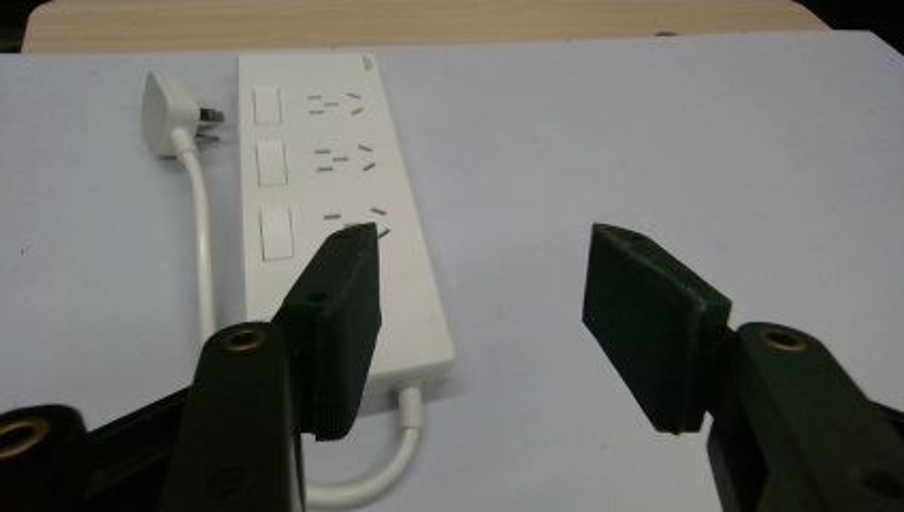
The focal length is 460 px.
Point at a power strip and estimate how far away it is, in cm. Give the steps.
Pixel: (325, 176)
Edges: (244, 242), (412, 200)
Size in the image = √((412 - 244)² + (242 - 200)²) = 173 px
Actual size ≈ 8.3 cm
Distance = focal length × actual size / size in the image = 460 × 8.3 / 173 = 22.1 cm
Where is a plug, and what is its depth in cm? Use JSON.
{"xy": [173, 116], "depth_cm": 23.6}
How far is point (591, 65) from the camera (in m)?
0.381
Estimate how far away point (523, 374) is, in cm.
22.7
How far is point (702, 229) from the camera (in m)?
0.300
